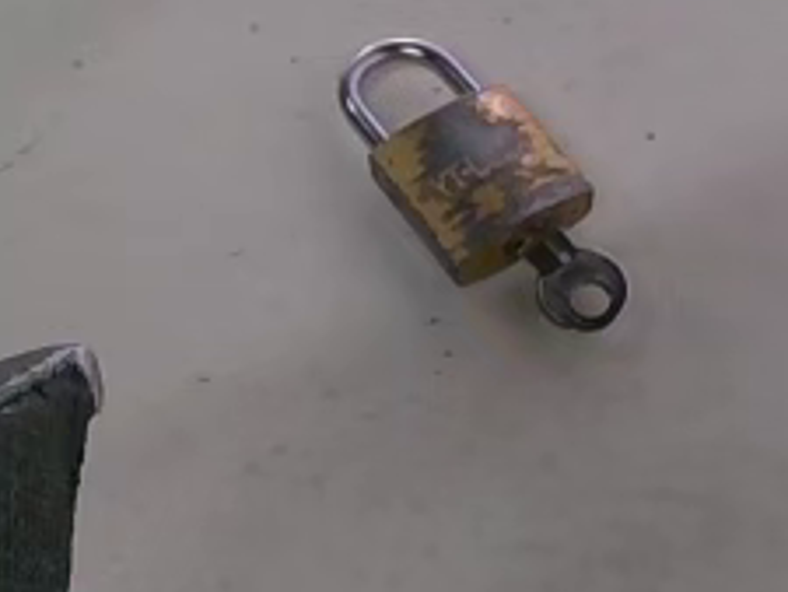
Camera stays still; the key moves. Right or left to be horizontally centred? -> left
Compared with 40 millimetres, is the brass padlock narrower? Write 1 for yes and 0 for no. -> 1
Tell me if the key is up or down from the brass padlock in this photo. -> down
